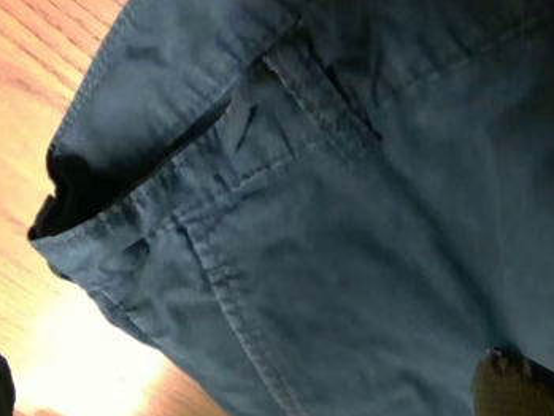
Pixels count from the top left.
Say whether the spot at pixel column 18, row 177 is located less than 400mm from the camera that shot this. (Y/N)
Y
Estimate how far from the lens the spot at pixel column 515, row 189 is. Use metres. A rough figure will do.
about 0.16m
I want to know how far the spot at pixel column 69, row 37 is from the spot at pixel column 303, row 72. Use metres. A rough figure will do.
about 0.08m
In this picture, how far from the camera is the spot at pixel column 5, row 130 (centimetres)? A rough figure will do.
about 18cm
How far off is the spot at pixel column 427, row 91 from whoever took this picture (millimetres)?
about 150mm
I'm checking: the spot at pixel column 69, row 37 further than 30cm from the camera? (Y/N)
N
